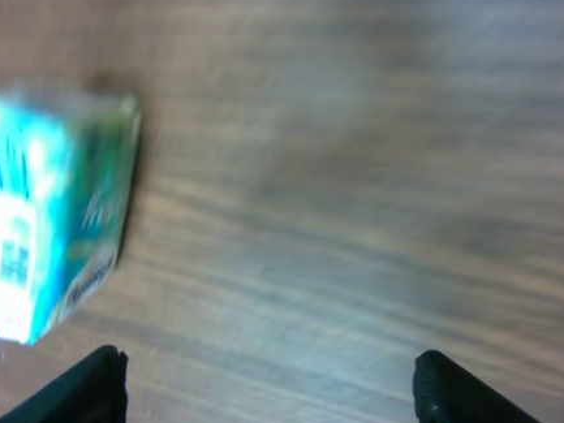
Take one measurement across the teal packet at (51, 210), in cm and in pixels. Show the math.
Physical span ≈ 8.8 cm
Edge pixels: (45, 332), (57, 91)
Apparent span = sqrt((57 - 45)^2 + (332 - 91)^2) = 241 px
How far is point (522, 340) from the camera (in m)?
0.149
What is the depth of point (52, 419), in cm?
6.6
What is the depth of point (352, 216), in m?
0.148
